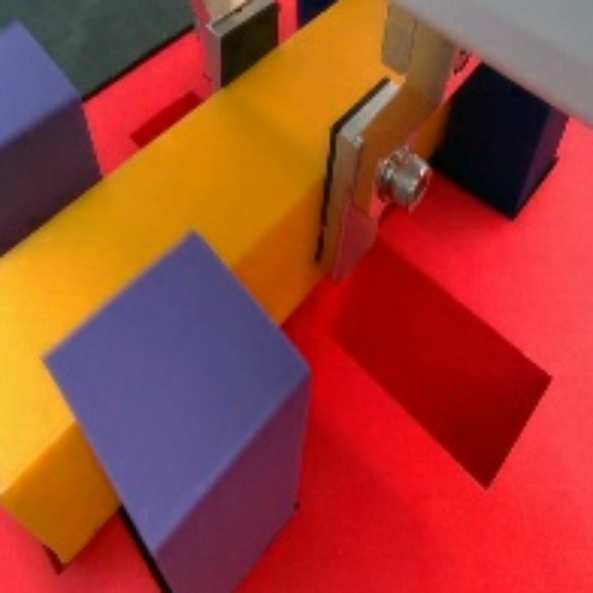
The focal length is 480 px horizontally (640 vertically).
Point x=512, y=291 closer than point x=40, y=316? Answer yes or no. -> no
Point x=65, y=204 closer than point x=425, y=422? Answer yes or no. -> yes
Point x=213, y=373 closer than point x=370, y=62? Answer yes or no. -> yes
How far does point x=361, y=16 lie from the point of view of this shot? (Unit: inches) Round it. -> roughly 6 in
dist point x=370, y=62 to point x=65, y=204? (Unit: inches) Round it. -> roughly 4 in
